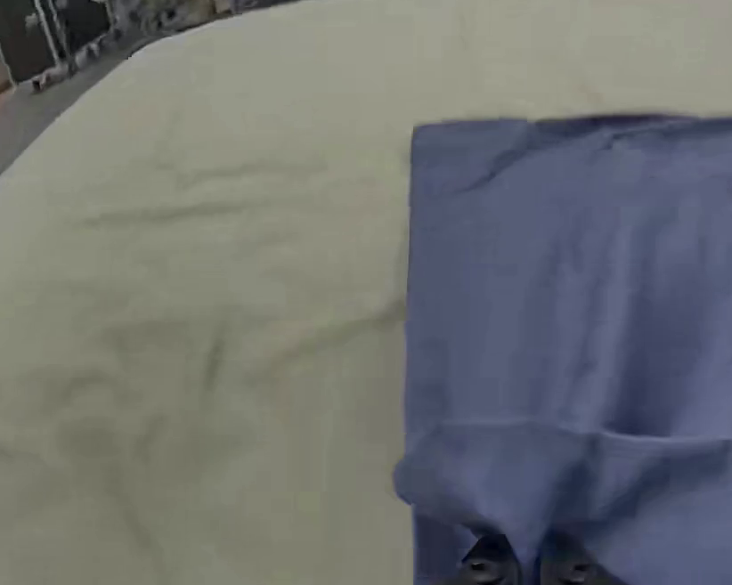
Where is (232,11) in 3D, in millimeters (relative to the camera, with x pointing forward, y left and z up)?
(3547, 1153, 2117)

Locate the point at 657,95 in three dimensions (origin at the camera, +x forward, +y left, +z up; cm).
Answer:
(47.9, -31.4, 23.3)

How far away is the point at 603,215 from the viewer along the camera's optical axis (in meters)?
0.305

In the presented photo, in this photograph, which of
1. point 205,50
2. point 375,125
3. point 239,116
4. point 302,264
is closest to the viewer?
point 302,264

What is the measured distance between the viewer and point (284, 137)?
1.847ft

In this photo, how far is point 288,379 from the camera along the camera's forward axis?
320mm

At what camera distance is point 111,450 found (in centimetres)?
31.9

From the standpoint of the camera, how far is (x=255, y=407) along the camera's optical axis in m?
0.312

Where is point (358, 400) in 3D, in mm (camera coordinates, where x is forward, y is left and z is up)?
(296, 6, -63)

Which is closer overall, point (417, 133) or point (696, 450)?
point (696, 450)

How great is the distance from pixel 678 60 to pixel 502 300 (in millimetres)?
552

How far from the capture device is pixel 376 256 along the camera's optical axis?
0.377 m

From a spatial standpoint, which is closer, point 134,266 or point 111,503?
point 111,503

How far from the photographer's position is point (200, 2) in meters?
3.466

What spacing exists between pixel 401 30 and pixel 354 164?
0.452 meters

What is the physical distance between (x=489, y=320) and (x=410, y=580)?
0.447ft

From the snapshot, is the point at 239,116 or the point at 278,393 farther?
the point at 239,116

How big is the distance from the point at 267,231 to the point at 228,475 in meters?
0.215

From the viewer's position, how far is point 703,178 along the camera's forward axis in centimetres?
29.4

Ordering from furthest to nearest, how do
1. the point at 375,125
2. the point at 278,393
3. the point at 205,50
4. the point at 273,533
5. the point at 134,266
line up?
1. the point at 205,50
2. the point at 375,125
3. the point at 134,266
4. the point at 278,393
5. the point at 273,533

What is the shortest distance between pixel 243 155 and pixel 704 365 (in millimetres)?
500

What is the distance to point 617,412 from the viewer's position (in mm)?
192
